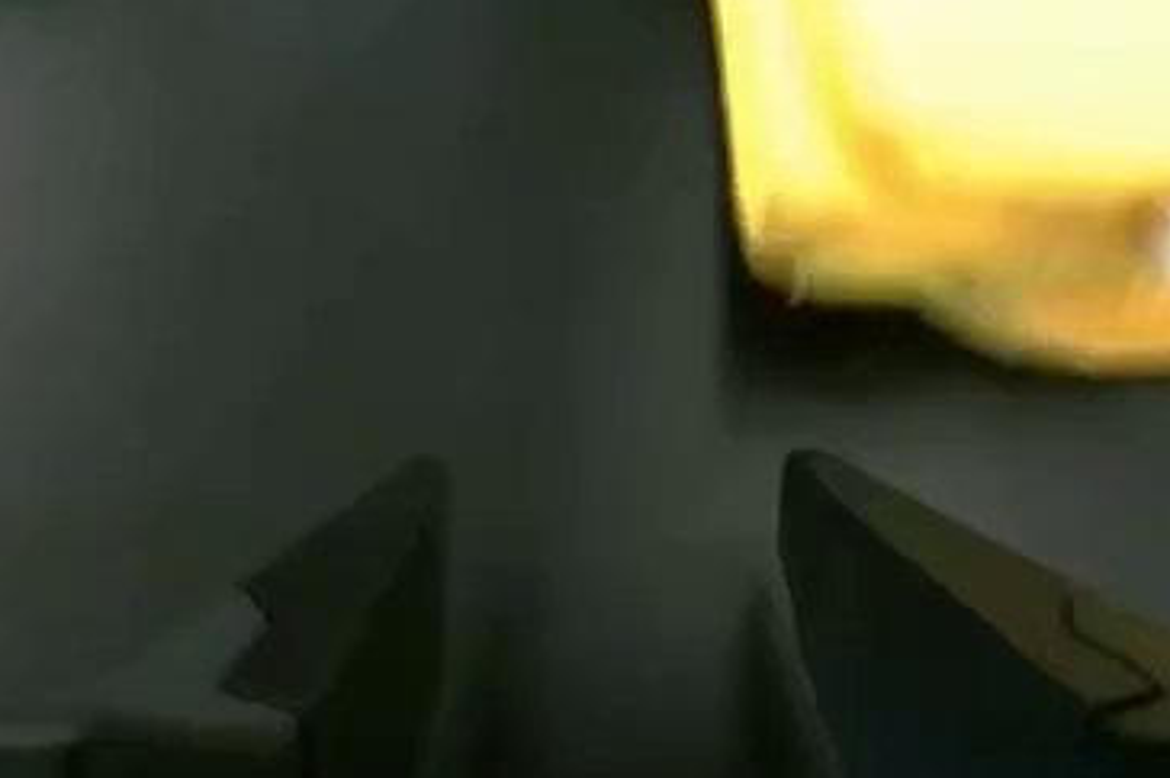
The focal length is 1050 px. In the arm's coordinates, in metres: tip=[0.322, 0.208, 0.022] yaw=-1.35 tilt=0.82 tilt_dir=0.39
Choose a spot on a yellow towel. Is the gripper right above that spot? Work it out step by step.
Yellow towel: pixel (1039, 133)
Going straight down, the gripper lands at: (635, 552)
Error right in the image ≈ 0.049 m
Error up in the image ≈ 0.038 m
Image right, in the arm's axes = (cos(yaw), sin(yaw)) = (cos(-1.35), sin(-1.35)) = (0.219, -0.976)
Image up, in the arm's axes = (-sin(yaw), cos(yaw)) = (0.976, 0.219)
Move = error right × image right + error up × image up = 0.049 × (0.219, -0.976) + 0.038 × (0.976, 0.219) = (0.048, -0.040) m
Target = tip + move = (0.322, 0.208) + (0.048, -0.040) = (0.370, 0.168) m
Distance to move = √(0.048² + (-0.040)²) = 0.062 m
Lined up (within 0.02 m)? 0.062 ≥ 0.02, so no
